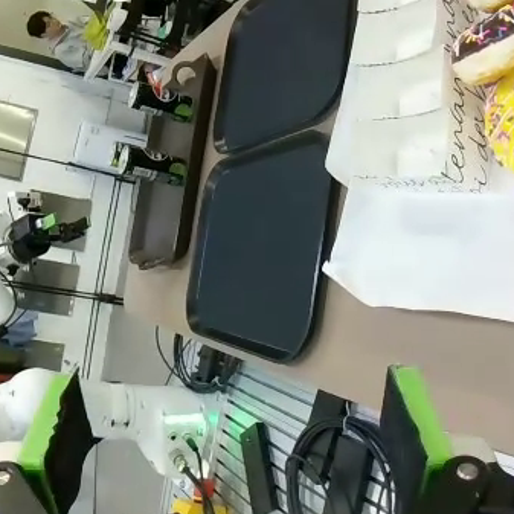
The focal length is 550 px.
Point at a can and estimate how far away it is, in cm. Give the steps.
Location: (136, 162)
Endpoints: (115, 156), (185, 173)
Apparent span = sqrt((185 - 115)**2 + (173 - 156)**2) = 72 px
True span ~ 12.8 cm
Distance from the camera = focal length * true span / apparent span = 550 * 12.8 / 72 = 97.8 cm
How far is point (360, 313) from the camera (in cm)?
50.5
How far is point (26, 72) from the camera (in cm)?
408.4
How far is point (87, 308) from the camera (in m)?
4.260
